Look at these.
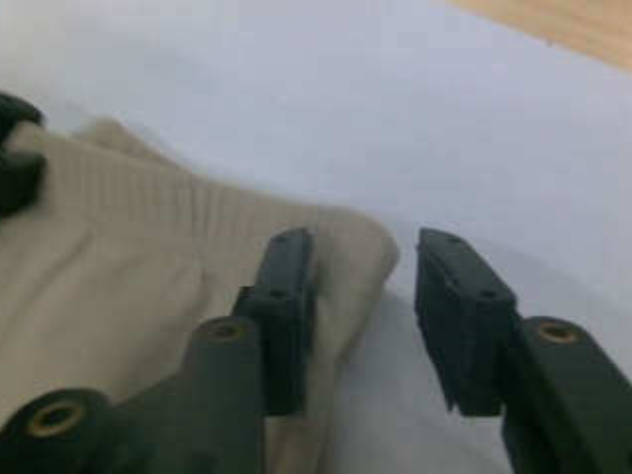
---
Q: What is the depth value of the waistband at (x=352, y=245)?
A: ~104 millimetres
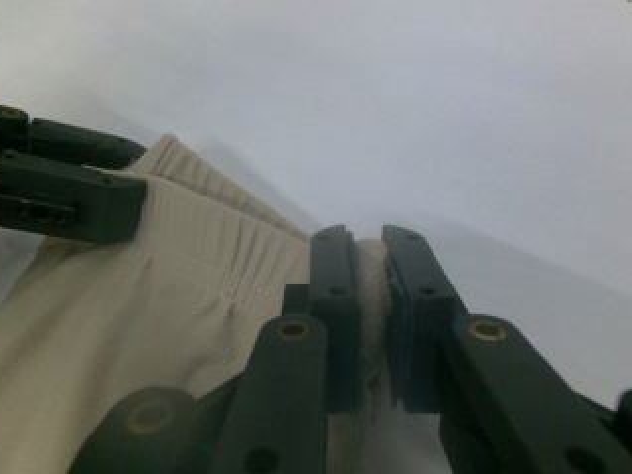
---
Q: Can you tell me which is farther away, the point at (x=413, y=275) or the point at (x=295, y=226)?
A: The point at (x=295, y=226)
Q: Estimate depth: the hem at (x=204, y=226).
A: ~127 millimetres
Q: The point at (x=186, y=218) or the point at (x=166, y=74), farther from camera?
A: The point at (x=166, y=74)
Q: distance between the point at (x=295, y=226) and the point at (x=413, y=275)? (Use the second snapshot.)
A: ~54 millimetres
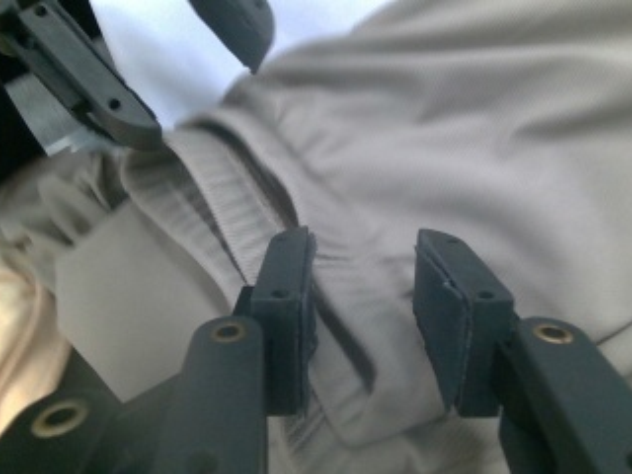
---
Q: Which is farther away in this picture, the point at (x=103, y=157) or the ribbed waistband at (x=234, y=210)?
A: The point at (x=103, y=157)
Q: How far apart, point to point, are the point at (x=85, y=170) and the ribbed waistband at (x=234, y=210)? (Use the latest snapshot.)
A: ~210 millimetres
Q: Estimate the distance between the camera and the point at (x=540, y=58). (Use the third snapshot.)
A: ~154 millimetres
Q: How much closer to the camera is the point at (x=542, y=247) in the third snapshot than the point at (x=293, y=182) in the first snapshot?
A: 29 millimetres
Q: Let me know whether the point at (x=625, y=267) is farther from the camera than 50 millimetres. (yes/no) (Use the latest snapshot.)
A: Yes
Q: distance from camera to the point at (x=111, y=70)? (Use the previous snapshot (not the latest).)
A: ~213 millimetres
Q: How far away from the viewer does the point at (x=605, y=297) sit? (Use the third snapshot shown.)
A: ~105 millimetres
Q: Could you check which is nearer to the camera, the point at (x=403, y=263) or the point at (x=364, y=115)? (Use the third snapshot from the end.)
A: The point at (x=403, y=263)
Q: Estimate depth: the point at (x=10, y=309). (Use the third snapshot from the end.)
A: ~114 millimetres
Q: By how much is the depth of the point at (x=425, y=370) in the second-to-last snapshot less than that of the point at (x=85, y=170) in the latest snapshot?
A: 222 millimetres
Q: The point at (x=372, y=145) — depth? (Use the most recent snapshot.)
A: ~161 millimetres
